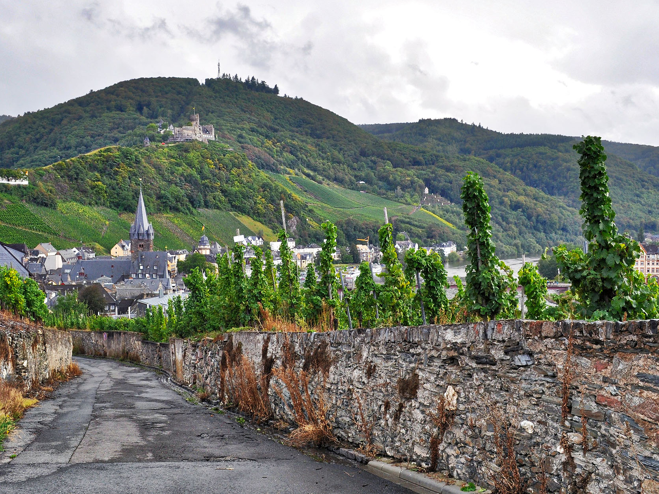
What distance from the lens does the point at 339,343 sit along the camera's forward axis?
428 inches

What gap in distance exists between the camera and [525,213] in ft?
204

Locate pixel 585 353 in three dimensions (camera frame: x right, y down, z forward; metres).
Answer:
(2.30, 0.96, 5.92)

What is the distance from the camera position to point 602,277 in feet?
24.8

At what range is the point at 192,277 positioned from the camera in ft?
123

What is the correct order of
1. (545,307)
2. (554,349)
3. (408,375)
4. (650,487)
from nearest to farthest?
(650,487) → (554,349) → (408,375) → (545,307)

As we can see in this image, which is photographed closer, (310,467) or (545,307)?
(310,467)

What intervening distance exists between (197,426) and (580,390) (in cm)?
990

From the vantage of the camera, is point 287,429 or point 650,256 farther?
point 650,256

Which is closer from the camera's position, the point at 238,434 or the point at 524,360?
the point at 524,360

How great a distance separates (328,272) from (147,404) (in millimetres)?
6502

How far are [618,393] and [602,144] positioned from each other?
354 cm

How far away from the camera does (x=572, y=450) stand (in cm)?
603

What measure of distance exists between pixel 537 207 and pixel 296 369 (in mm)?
55422

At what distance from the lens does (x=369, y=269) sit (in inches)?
735

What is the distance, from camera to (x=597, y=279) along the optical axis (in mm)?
7591

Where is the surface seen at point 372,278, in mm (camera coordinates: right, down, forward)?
(1232, 901, 18890)

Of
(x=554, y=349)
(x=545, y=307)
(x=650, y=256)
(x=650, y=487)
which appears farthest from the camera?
(x=650, y=256)

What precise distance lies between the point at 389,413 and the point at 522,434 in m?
3.00

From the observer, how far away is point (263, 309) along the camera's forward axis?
20.8 metres

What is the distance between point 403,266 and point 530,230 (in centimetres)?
3806

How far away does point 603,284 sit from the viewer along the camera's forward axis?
7584mm

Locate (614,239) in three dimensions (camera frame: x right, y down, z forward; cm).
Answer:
(329, -9, 759)
